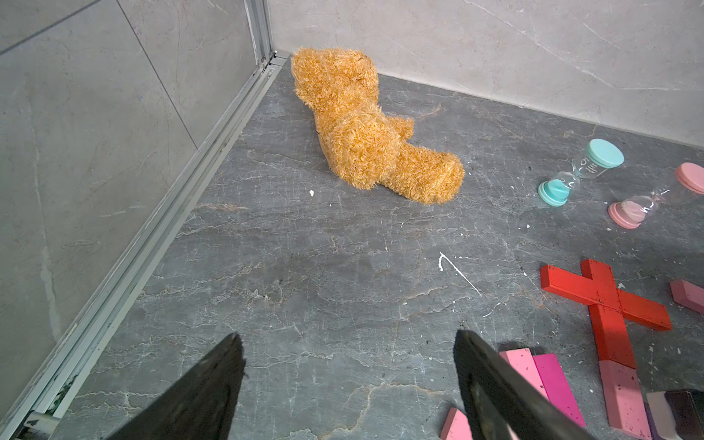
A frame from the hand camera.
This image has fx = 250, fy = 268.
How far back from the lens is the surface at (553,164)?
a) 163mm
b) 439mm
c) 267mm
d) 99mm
b

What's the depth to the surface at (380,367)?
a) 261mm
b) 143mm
a

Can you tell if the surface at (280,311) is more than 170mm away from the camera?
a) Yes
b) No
a

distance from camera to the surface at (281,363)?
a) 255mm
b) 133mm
a

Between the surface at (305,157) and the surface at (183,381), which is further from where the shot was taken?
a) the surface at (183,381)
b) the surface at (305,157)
b

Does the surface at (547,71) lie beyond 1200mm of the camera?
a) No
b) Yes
a

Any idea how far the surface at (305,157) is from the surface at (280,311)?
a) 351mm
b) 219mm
b

